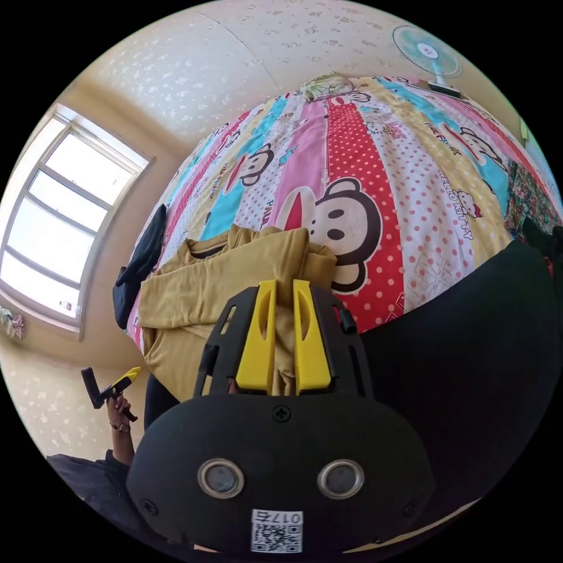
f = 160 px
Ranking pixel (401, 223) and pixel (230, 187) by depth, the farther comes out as pixel (230, 187).
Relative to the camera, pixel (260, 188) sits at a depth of 380 mm.
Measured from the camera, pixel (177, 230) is 543 mm away.
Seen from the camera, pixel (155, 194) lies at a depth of 1271 mm.
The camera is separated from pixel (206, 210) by 468 mm.
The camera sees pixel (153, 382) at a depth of 398 mm.
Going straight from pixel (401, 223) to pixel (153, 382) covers 760 mm.
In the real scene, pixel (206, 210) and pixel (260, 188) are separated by 207 mm, point to point.
